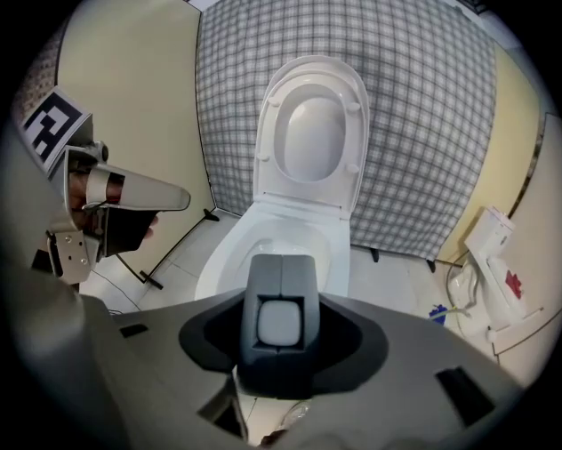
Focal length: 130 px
Determine whether the spot at pixel (x=288, y=174) is located at a distance greater than 20 centimetres from the camera. Answer yes or no.
Answer: Yes.
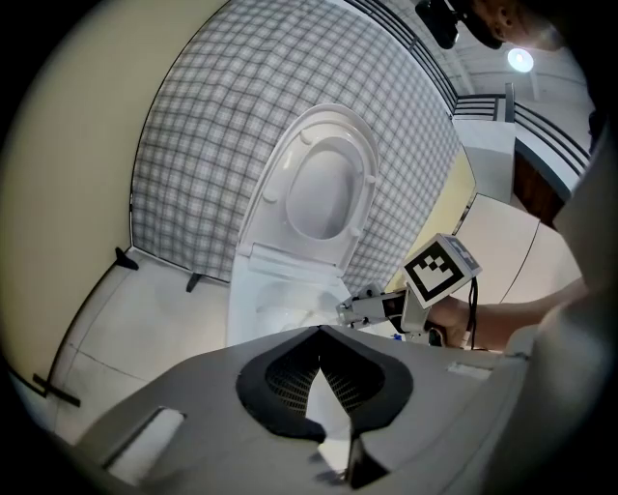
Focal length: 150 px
Determine whether the spot at pixel (x=341, y=156) is located at a distance greater than 90 centimetres from the camera. Answer yes or no.
Answer: No.
